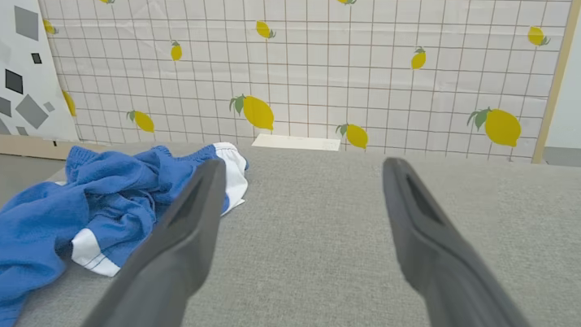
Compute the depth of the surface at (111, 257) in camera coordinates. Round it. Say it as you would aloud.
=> thirty centimetres
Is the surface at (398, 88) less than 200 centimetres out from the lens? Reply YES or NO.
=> YES
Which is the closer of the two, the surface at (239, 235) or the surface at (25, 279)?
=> the surface at (25, 279)
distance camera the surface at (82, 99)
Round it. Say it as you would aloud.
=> one hundred eleven centimetres
